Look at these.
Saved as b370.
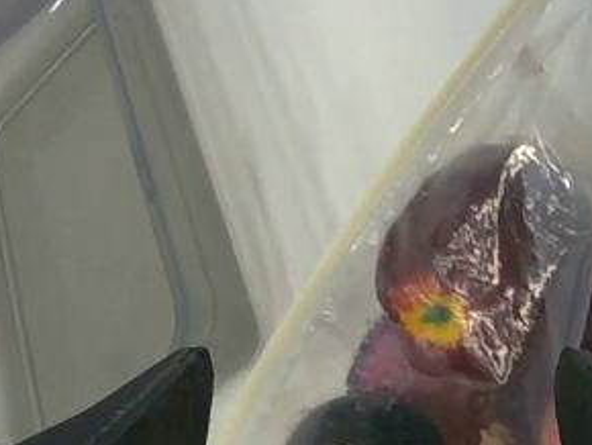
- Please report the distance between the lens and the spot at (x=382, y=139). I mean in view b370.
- The depth is 44.8 cm.
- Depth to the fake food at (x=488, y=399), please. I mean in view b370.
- 24.4 cm, roughly.
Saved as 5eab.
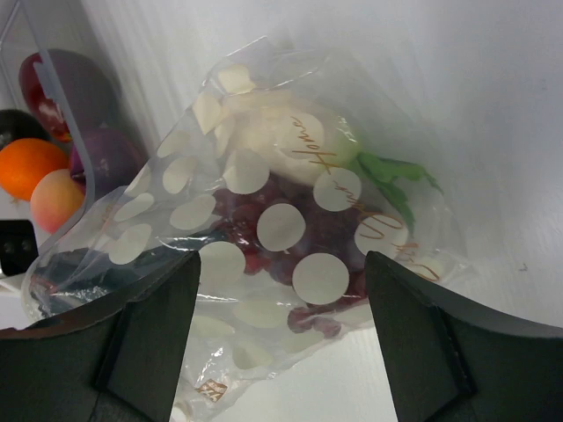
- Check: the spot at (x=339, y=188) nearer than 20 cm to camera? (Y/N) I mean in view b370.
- N
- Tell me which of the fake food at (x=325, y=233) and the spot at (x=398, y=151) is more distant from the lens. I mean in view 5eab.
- The farther one is the spot at (x=398, y=151).
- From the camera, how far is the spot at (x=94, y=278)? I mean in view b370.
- It's 58.5 cm away.
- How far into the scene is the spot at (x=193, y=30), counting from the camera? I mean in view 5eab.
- The spot at (x=193, y=30) sits about 31.5 cm away.
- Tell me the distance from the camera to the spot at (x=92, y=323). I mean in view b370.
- 57.5 cm from the camera.
